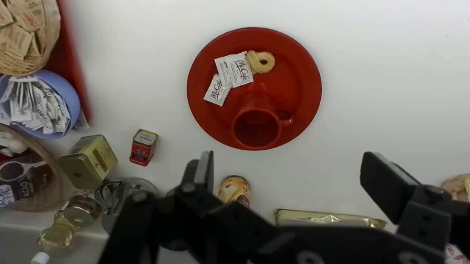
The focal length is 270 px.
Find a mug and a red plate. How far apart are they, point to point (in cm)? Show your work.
Mug: at (257, 125), depth ≈ 51.9 cm
Red plate: at (308, 88), depth ≈ 48.6 cm
Gap in the image plane ≈ 11.2 cm
Depth gap = 51.9 - 48.6 = 3.3 cm
Distance = sqrt(gap in the image plane^2 + depth gap^2) = sqrt(11.2^2 + 3.3^2) = 11.7 cm
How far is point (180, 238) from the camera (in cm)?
11.9
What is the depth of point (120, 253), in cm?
8.1
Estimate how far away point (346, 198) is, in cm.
64.8
